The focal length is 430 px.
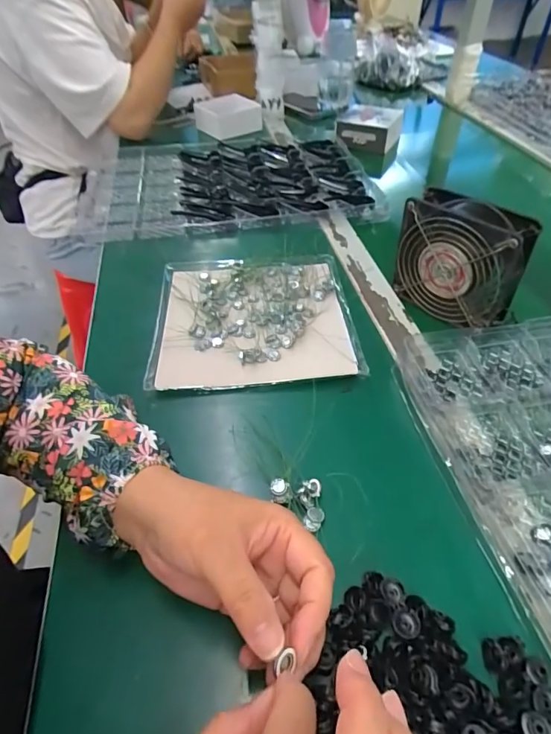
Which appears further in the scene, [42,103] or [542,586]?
[42,103]

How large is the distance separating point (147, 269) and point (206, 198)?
0.172m

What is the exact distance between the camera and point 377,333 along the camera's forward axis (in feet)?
1.471

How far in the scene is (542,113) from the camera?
35.61 inches

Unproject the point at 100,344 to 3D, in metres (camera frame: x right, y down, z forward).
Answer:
(-0.188, -0.024, 0.462)

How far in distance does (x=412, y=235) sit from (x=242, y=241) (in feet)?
0.790

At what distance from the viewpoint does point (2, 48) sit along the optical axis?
31.12 inches

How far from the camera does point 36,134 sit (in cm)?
89.5

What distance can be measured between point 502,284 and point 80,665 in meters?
0.456

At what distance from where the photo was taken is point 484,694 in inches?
9.01

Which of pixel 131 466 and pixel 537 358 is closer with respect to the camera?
pixel 131 466

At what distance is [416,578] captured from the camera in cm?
28.2

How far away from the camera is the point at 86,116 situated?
2.714 feet

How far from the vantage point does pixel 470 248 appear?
1.327 ft

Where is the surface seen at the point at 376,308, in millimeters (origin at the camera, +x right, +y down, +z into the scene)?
(113, -65, 481)

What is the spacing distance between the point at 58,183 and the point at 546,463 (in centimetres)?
108.3

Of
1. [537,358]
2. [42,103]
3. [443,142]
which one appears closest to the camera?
[537,358]

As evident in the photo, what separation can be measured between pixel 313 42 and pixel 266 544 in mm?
1782

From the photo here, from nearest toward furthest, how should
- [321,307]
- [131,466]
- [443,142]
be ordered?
[131,466] → [321,307] → [443,142]

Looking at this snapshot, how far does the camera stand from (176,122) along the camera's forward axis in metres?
0.974

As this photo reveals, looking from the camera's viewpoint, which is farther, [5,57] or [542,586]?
[5,57]

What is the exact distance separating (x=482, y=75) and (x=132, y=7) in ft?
5.210

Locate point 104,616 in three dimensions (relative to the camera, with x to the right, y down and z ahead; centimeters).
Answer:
(-10.9, 15.8, 27.3)
